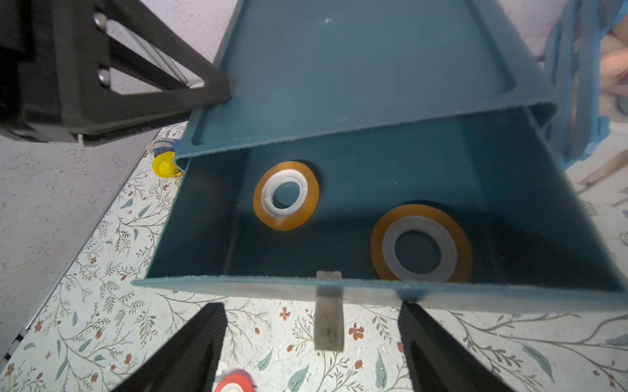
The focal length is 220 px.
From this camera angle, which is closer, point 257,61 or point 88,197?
point 257,61

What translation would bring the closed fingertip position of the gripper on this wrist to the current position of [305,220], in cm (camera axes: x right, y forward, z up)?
(-0.5, 8.8, 2.8)

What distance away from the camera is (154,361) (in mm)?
64

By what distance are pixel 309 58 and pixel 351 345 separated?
0.278 m

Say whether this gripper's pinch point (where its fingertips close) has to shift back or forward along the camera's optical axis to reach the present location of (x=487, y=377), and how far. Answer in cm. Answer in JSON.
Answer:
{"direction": "back", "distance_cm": 3.6}

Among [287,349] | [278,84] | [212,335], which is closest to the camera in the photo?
[212,335]

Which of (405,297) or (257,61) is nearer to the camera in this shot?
(405,297)

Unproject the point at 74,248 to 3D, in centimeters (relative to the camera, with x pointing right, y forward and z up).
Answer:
(-56.2, 51.9, -12.5)

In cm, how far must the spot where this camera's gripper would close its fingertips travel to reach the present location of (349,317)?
20.4

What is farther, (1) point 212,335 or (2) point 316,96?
(2) point 316,96

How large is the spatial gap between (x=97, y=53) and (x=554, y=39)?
0.555 meters

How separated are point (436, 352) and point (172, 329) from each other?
38.2 centimetres

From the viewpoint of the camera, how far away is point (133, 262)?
405 mm

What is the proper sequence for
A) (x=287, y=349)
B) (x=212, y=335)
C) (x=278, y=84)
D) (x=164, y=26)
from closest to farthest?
(x=212, y=335)
(x=164, y=26)
(x=278, y=84)
(x=287, y=349)

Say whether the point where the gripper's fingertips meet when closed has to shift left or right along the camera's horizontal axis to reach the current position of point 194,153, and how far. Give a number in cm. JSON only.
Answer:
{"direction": "left", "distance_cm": 7.2}

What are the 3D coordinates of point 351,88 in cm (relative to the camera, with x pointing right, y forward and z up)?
(2.3, 12.5, 5.5)

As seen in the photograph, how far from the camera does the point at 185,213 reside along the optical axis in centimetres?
15.3

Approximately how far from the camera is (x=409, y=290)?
87 mm

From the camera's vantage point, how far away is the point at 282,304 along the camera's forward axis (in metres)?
0.299

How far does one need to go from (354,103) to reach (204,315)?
11.6 cm

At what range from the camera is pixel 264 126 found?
13.0 cm

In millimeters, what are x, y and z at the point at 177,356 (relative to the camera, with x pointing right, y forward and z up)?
(-42, 68, -47)

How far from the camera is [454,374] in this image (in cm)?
6.5

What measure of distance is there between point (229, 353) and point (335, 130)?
1.029ft

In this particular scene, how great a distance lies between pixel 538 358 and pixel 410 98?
0.903ft

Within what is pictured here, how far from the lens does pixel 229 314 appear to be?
0.313m

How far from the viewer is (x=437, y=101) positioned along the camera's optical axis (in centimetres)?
10.4
